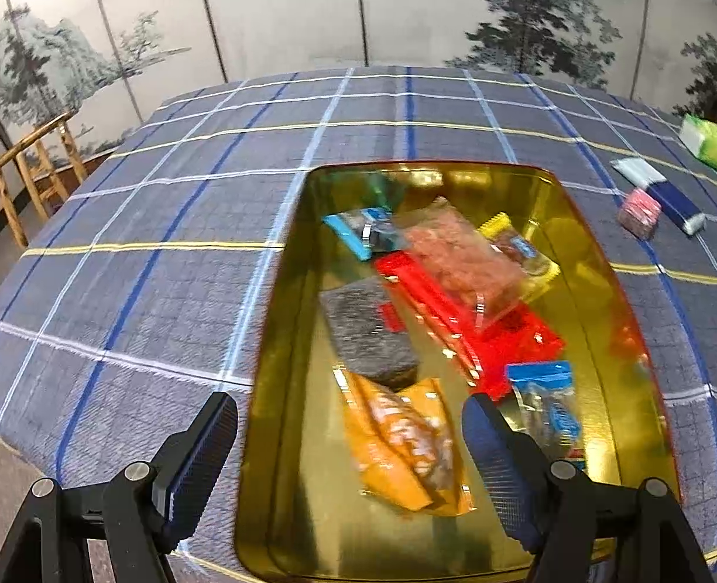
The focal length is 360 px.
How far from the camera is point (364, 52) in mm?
975

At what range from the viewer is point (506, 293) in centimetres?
17.8

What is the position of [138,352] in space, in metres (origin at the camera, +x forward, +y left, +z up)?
(0.208, 0.148, -0.040)

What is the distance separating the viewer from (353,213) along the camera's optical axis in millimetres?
236

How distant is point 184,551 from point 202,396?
90 mm

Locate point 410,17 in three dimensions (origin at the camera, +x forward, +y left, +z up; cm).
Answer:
(85.9, -16.1, 83.5)

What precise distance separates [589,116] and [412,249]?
1.494ft

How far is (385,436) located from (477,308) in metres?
0.08

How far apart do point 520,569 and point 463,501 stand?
46 millimetres

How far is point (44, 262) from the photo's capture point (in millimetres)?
295

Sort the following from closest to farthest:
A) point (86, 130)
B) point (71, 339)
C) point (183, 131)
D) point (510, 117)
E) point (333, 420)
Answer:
point (333, 420), point (71, 339), point (510, 117), point (183, 131), point (86, 130)

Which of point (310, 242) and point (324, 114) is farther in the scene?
point (324, 114)

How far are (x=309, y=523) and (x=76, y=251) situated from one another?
1.155 ft

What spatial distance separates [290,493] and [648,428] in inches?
6.77

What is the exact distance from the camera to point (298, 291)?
20.5cm

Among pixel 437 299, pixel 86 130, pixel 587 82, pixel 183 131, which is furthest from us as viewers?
pixel 86 130

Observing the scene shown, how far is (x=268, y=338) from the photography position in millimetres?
155

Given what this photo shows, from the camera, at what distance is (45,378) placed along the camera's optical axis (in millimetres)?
197

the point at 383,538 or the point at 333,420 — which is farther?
the point at 333,420

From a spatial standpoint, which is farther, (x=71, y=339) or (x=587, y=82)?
(x=587, y=82)

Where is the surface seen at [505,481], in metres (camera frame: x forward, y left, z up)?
(0.074, -0.036, -0.046)

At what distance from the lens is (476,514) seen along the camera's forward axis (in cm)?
13.6

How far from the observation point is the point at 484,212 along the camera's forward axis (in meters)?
0.26
